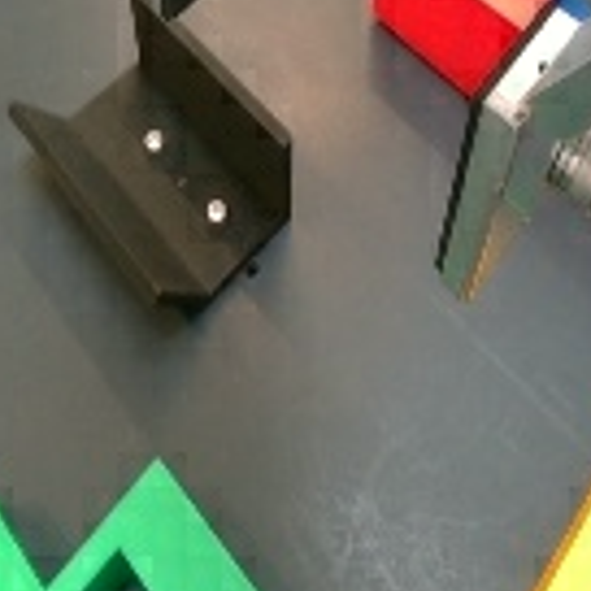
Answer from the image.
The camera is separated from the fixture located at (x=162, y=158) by 14.3in.
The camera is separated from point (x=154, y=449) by 12.0in.
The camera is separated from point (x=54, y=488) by 11.7in.
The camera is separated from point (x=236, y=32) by 16.3in.
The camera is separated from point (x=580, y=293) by 13.6in.
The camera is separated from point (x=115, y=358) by 12.7in.
